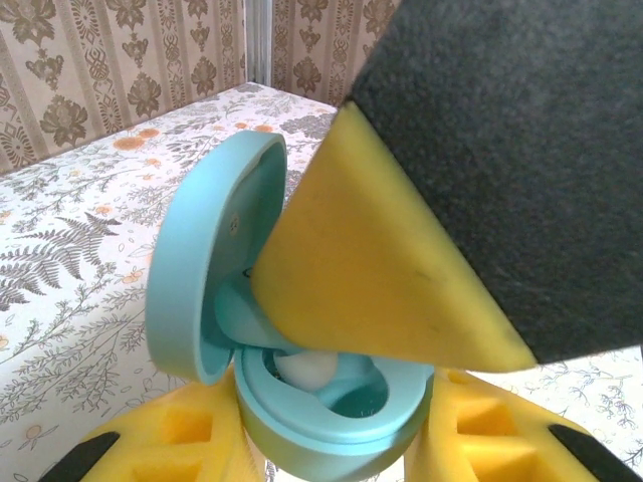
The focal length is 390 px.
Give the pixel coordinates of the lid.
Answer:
[206, 271]

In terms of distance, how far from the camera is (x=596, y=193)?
0.036m

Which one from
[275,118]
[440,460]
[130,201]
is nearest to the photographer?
[440,460]

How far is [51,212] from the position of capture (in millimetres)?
429

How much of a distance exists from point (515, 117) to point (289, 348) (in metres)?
0.052

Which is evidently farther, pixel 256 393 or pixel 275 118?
pixel 275 118

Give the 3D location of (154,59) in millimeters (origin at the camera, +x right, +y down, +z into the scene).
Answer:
(-282, -300, 640)

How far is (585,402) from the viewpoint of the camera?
12.35 inches

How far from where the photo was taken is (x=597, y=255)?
0.037m

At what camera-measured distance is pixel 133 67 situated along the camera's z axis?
613mm

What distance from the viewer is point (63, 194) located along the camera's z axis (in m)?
0.456

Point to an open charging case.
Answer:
(337, 412)

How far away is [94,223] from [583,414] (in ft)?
1.620

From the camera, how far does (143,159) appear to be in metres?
0.534

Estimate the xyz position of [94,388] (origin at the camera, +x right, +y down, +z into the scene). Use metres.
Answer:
(-0.168, 0.107, 0.282)

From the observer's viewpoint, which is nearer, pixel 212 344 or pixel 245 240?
pixel 212 344

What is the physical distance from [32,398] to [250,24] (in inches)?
29.80

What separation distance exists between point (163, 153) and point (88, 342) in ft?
1.052

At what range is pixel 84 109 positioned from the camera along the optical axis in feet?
1.874
